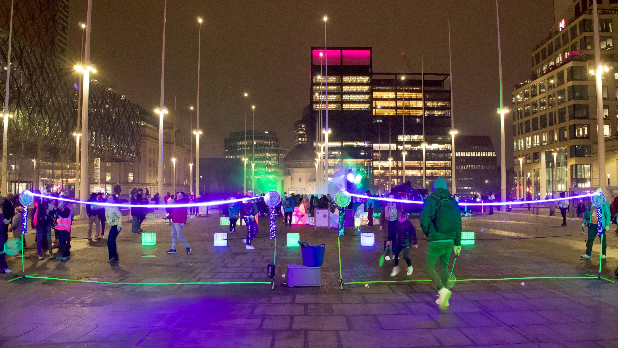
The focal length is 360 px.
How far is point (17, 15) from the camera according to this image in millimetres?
52438

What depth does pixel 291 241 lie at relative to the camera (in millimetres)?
13336

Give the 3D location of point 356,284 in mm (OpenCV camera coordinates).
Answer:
(1012, 2353, 7656)

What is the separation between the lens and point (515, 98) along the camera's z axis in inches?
2980

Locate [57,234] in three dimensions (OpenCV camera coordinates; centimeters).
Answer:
(-768, 183, 1093)

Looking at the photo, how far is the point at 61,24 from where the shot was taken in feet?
205

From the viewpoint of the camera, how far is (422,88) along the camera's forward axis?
45.4 meters

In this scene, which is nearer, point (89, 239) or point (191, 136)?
point (89, 239)

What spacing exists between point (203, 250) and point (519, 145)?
78680 millimetres

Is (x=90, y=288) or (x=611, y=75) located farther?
(x=611, y=75)

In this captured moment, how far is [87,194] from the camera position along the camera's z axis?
19750 millimetres

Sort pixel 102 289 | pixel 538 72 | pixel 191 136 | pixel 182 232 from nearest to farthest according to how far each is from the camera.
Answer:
pixel 102 289
pixel 182 232
pixel 191 136
pixel 538 72

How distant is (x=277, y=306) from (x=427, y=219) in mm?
2949

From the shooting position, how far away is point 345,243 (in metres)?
14.1

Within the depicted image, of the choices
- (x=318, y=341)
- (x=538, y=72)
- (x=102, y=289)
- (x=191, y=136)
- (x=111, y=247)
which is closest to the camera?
(x=318, y=341)

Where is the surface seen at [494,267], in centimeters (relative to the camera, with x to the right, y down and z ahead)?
(485, 244, 937)

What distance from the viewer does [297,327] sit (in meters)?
5.15

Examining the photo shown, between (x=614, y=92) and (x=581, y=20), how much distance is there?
12.6 m

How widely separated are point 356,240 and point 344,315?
9424 millimetres

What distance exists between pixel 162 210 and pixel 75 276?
94.5 ft

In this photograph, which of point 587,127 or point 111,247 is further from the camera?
point 587,127

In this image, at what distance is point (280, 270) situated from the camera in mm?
8961

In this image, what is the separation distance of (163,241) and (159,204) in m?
9.54
